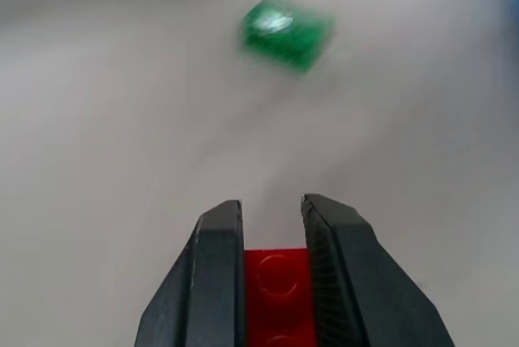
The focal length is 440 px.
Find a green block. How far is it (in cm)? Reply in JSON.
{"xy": [285, 32], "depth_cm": 18.6}
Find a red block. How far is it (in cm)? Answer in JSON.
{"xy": [278, 327], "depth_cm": 8.5}
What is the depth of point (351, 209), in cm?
8.5
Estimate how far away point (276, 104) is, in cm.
17.0
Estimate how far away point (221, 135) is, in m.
0.161
